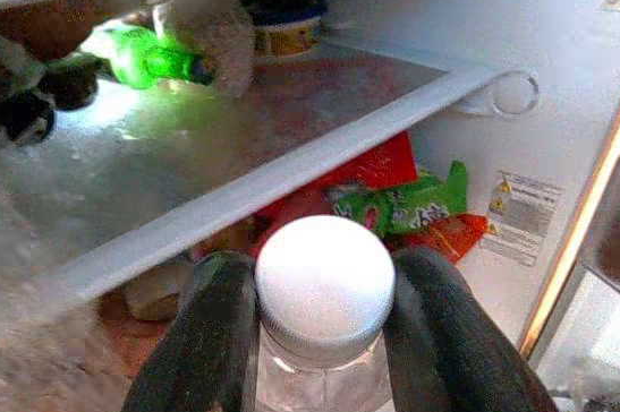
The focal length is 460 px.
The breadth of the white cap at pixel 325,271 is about 1.1 in.
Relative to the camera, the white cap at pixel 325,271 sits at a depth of 3.6 in.
